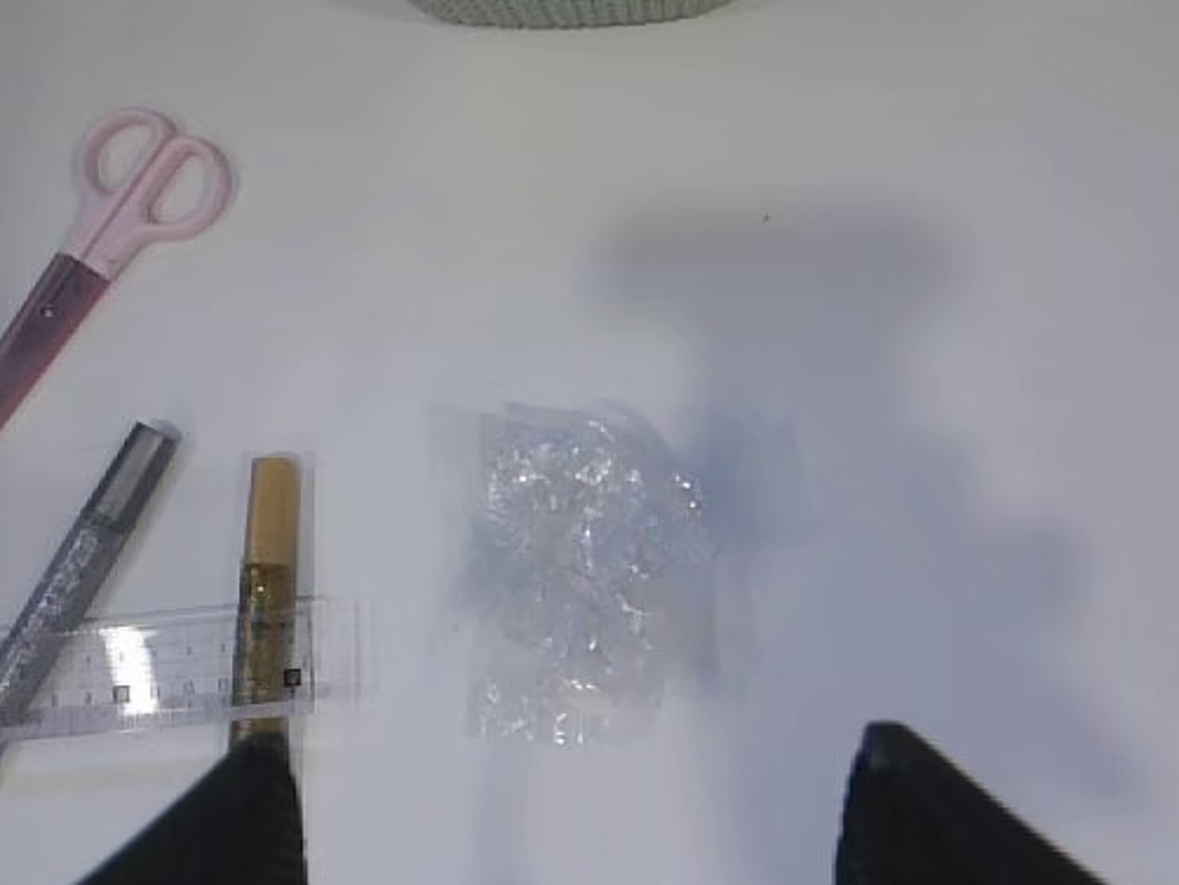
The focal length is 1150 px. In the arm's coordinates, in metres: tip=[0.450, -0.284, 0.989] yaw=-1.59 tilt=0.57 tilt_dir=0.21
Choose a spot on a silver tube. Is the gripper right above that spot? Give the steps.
Silver tube: pixel (57, 609)
Spot straight below the gripper: (657, 702)
Error right in the image ≈ -0.176 m
Error up in the image ≈ 0.029 m
Image right, in the arm's axes = (cos(yaw), sin(yaw)) = (cos(-1.59), sin(-1.59)) = (-0.019, -1.000)
Image up, in the arm's axes = (-sin(yaw), cos(yaw)) = (1.000, -0.019)
Move = error right · image right + error up · image up = -0.176 · (-0.019, -1.000) + 0.029 · (1.000, -0.019) = (0.032, 0.175) m
Target = tip + move = (0.450, -0.284) + (0.032, 0.175) = (0.482, -0.109) m
Length of the move = √(0.032² + 0.175²) = 0.178 m
Lined up (within 0.02 m)? 0.178 ≥ 0.02, so no
